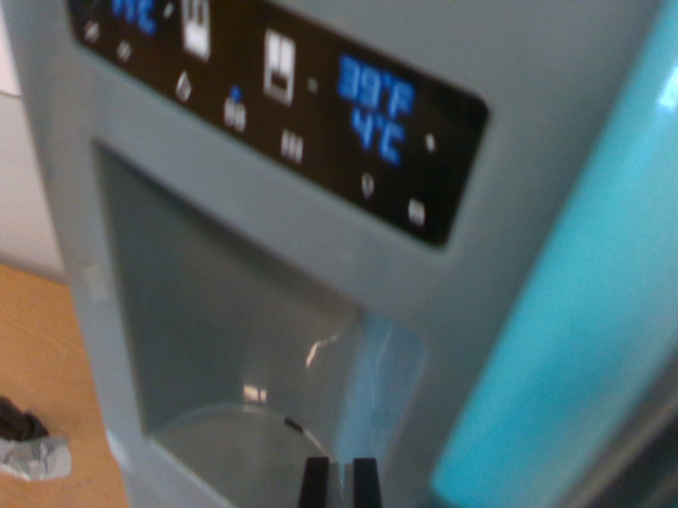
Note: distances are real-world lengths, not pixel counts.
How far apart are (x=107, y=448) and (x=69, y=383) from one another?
6.2 cm

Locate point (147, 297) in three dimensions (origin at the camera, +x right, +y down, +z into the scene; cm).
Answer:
(-6.6, 1.2, 21.8)

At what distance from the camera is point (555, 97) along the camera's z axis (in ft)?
0.279

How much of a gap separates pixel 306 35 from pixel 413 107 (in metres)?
0.021

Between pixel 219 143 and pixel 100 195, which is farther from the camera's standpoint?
pixel 100 195

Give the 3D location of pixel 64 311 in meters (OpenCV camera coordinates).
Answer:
(-0.235, 0.042, 0.549)

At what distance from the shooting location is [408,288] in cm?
11.8

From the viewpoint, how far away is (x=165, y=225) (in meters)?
0.200

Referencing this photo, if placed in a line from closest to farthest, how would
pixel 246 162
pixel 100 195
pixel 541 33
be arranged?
pixel 541 33
pixel 246 162
pixel 100 195

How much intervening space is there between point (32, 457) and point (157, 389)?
281 millimetres

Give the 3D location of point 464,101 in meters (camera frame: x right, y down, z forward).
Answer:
(0.017, -0.023, 0.092)

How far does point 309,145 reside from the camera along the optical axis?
11.3 cm

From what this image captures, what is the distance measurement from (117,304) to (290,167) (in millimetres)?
119

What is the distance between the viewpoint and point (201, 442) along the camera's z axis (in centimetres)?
27.7

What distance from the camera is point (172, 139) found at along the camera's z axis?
13.5 centimetres

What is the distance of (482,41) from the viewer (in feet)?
0.284

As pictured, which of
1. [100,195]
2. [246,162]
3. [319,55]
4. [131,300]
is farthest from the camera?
[131,300]

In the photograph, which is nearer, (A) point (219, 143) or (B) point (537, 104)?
(B) point (537, 104)

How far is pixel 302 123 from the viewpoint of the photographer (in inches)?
4.39

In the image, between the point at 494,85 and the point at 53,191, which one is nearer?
the point at 494,85

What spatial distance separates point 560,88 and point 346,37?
0.109 feet

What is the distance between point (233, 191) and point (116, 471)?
42.6 centimetres

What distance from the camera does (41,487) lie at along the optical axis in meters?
0.476
